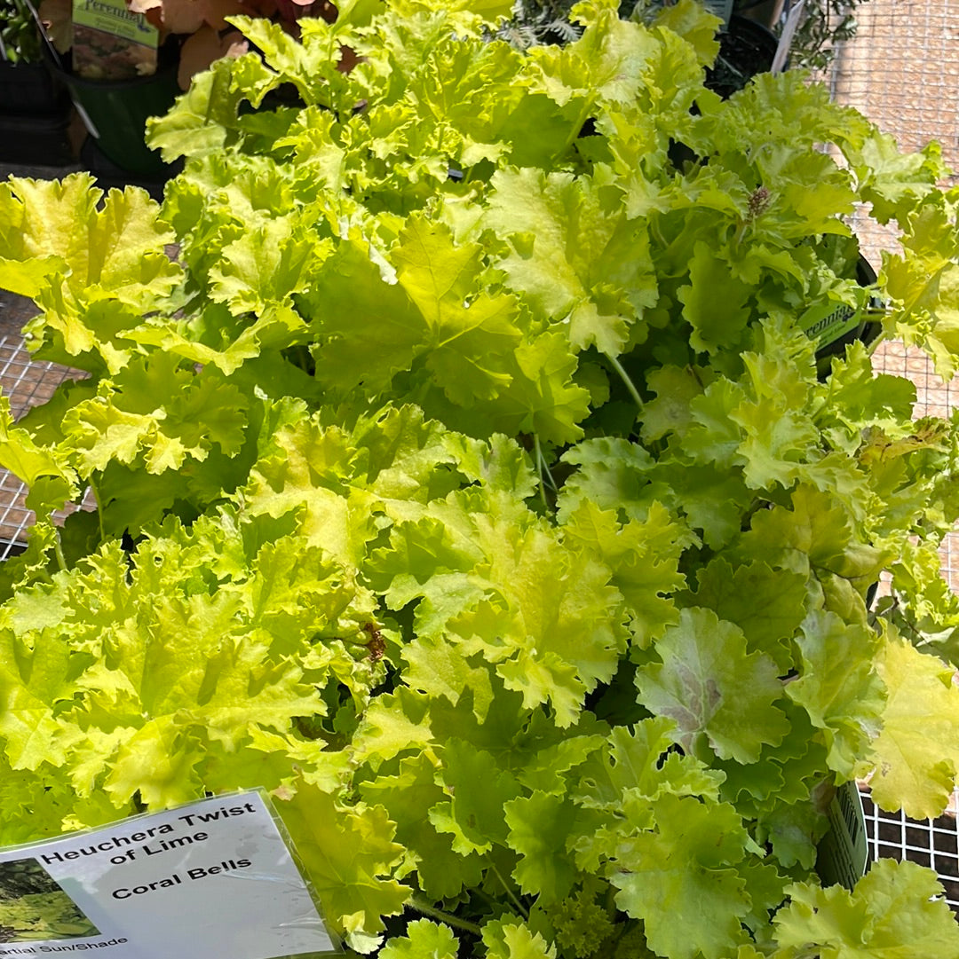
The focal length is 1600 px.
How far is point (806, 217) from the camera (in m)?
1.052
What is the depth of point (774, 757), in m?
0.891
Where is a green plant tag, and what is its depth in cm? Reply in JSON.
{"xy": [844, 840], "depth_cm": 94.6}
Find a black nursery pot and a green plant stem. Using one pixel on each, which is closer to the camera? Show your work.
Black nursery pot: at (125, 113), depth: about 173.2 cm
Green plant stem: at (542, 472), depth: about 104.1 cm
Compare the depths: 104.1 < 173.2
Closer to the camera: green plant stem
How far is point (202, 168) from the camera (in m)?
1.137
